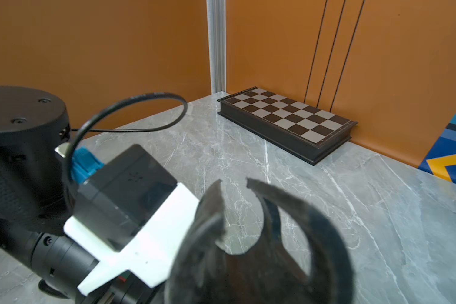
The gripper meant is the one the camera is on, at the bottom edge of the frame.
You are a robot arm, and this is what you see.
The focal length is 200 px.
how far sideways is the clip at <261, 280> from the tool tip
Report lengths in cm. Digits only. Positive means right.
1.4
